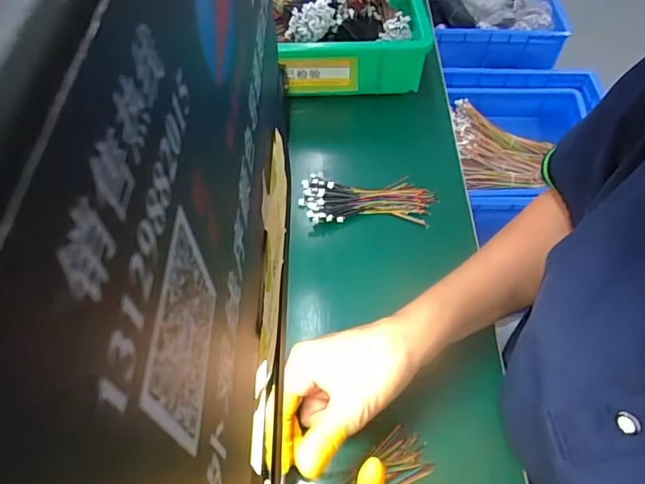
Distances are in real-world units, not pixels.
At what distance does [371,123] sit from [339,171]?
0.085 metres

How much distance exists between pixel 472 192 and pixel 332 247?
54.8 cm

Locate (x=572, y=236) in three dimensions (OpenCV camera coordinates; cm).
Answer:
(16.4, -0.4, 31.2)

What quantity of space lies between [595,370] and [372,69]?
15.90 inches

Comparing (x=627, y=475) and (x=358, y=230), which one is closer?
(x=627, y=475)

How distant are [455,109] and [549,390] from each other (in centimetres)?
88.2

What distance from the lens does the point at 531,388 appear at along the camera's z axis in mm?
295

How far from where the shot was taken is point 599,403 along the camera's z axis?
0.246 meters

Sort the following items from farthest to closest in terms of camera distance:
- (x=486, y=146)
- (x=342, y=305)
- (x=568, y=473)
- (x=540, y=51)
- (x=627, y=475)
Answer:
1. (x=540, y=51)
2. (x=486, y=146)
3. (x=342, y=305)
4. (x=568, y=473)
5. (x=627, y=475)

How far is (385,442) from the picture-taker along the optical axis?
35.9 centimetres

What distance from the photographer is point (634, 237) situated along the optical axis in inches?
9.99

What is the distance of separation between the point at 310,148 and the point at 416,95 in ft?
0.463

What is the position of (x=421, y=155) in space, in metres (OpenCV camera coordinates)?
(0.111, -0.097, 0.542)

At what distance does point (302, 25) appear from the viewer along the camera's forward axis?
0.542 metres

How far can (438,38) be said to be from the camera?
1220mm

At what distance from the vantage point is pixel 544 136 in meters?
1.061

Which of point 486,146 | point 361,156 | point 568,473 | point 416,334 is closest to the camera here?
point 568,473

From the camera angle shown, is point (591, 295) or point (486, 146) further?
point (486, 146)

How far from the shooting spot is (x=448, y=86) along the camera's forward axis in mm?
1088

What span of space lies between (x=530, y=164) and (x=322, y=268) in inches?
28.18

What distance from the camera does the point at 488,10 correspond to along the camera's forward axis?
1.244 metres

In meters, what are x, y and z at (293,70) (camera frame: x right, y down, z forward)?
(-0.032, -0.192, 0.551)

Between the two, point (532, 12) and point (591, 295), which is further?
point (532, 12)
